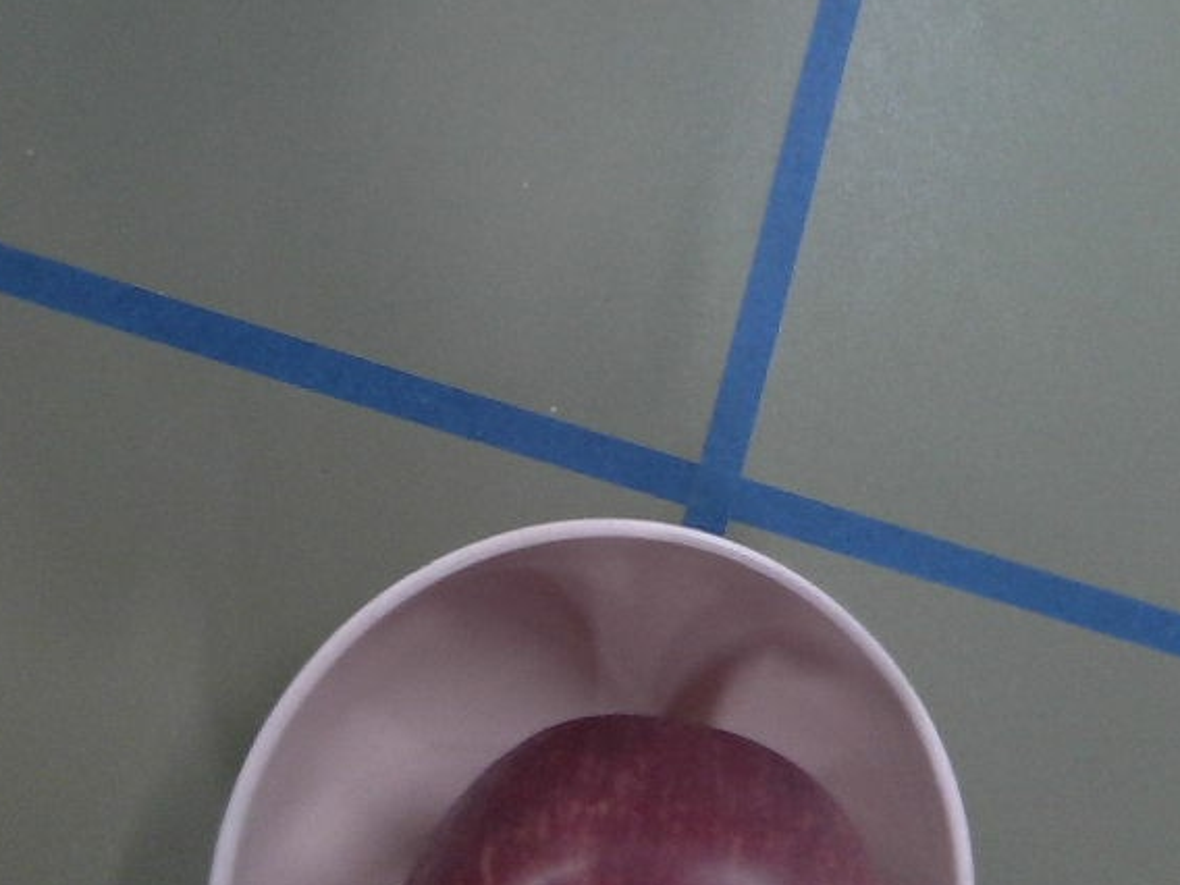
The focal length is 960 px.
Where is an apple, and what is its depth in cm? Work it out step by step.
Pixel: (611, 805)
Edge pixels: (453, 806), (838, 806)
Span in pixels = 838 − 453 = 385 px
Real span ≈ 6.4 cm
Distance = focal length × real span ÷ span in pixels = 960 × 6.4 ÷ 385 = 16.0 cm
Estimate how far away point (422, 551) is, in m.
0.208
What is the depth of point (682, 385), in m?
0.219
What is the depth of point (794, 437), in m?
0.221
